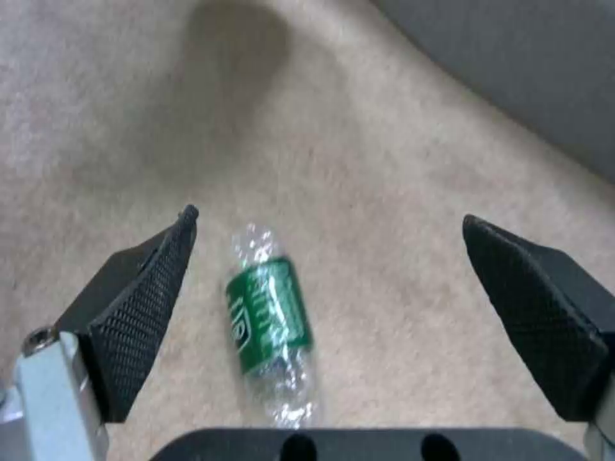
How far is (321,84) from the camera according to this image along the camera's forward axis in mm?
450

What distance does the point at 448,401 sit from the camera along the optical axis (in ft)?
0.991

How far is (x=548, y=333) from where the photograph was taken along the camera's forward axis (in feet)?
0.263

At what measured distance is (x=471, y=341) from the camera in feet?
1.105

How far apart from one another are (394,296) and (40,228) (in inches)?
13.26

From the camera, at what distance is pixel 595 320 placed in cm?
7.0

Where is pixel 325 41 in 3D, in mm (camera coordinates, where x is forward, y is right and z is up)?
(494, 29, 228)

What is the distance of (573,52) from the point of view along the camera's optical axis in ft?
1.520

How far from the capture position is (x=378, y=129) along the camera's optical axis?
444 mm

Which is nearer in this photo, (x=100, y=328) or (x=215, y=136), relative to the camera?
(x=100, y=328)

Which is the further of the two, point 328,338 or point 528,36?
point 528,36

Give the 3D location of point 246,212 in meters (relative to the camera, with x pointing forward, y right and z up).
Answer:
(0.334, -0.066, 0.015)

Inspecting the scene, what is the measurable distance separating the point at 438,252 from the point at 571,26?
0.339 metres

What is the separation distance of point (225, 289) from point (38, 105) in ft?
0.784

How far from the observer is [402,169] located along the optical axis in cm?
42.2

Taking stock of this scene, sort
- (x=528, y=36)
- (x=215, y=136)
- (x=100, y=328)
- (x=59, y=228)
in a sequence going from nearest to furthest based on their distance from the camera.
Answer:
(x=100, y=328) < (x=59, y=228) < (x=215, y=136) < (x=528, y=36)

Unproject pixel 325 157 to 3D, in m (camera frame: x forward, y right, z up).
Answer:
(0.395, 0.022, 0.071)

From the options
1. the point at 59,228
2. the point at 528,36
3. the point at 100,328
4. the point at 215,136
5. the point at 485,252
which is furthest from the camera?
the point at 528,36

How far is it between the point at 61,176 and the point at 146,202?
0.076 metres

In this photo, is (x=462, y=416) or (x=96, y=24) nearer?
(x=462, y=416)

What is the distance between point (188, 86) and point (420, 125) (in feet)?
1.087

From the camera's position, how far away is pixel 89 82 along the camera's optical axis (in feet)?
1.120

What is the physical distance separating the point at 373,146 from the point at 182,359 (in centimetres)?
30.6
